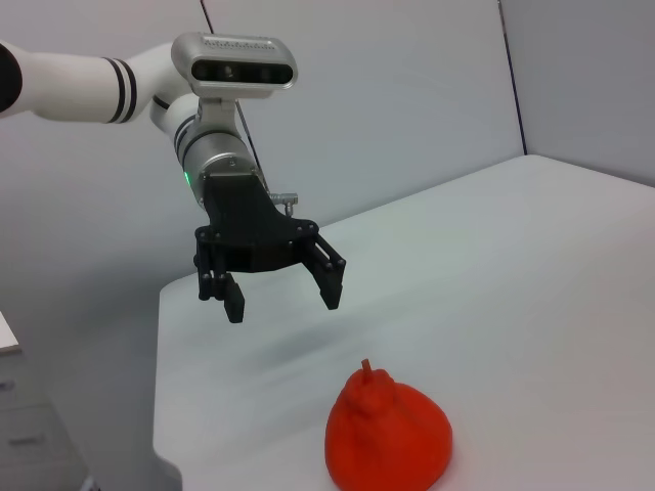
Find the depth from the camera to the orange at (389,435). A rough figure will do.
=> 15 in
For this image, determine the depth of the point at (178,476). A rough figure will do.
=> 19 in
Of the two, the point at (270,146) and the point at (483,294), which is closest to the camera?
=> the point at (483,294)
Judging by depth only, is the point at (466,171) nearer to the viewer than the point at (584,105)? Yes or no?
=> no
